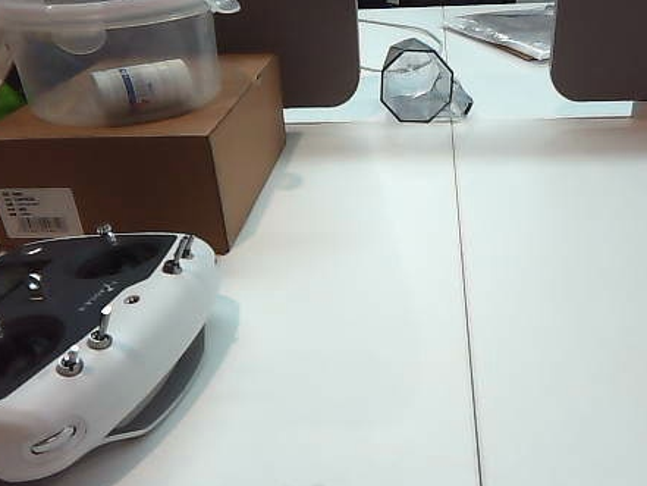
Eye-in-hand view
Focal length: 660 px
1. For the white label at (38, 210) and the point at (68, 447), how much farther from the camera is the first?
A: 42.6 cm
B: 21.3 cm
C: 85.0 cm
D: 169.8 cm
B
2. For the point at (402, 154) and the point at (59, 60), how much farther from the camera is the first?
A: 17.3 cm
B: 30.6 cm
A
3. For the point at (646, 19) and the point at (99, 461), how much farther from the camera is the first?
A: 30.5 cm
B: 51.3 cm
A
